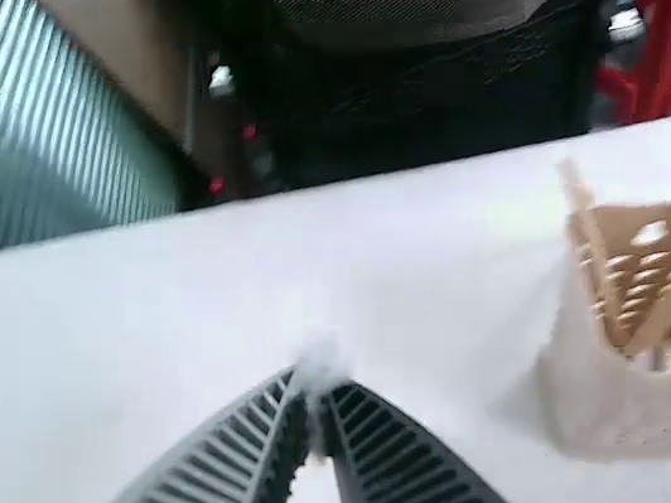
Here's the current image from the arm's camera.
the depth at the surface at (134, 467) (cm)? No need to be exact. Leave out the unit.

34

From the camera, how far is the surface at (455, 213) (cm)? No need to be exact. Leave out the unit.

38

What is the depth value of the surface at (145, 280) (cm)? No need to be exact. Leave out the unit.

38

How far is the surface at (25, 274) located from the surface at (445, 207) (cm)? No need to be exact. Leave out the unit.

29

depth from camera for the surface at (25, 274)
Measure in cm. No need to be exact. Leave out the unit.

40

